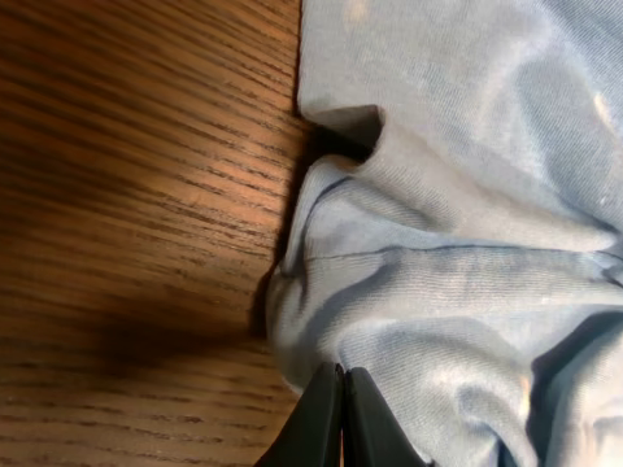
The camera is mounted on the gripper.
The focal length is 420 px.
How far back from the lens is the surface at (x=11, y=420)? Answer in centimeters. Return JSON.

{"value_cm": 9.2}

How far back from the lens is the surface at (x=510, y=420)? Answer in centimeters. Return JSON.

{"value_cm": 12.1}

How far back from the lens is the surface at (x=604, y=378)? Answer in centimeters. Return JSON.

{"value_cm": 13.7}

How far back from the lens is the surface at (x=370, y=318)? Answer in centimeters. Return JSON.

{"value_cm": 10.4}

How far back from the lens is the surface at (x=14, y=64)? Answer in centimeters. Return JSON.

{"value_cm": 8.2}

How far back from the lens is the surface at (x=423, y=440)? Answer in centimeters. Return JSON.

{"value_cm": 11.1}

